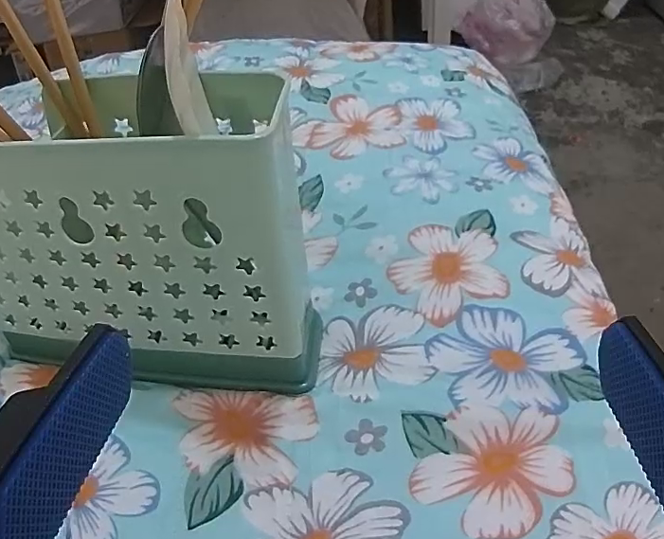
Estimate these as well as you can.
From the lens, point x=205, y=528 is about 22.8 cm away.
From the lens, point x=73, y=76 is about 24.3 cm away.
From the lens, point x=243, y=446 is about 25.7 cm away.
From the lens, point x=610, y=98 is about 139.0 cm away.
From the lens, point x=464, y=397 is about 26.5 cm away.
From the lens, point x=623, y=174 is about 115.5 cm away.
